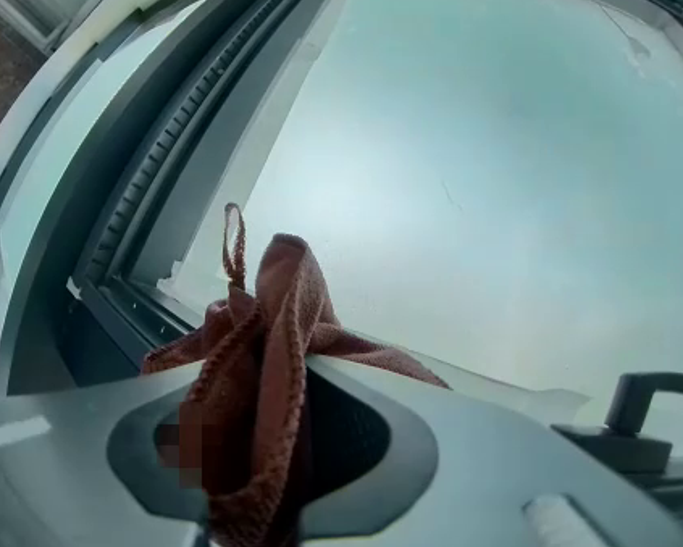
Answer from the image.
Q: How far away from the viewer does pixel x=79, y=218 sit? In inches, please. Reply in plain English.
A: Roughly 5.1 in.
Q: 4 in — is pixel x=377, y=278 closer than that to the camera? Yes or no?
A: No.
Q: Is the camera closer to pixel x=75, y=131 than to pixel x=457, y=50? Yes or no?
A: No.
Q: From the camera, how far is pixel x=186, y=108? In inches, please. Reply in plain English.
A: Depth: 6.5 in.
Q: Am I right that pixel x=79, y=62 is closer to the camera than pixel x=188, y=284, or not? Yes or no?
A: No.
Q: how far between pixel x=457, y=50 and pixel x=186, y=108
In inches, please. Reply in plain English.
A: 12.8 in or so.
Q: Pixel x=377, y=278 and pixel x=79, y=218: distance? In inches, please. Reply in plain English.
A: My estimate is 10.2 in.
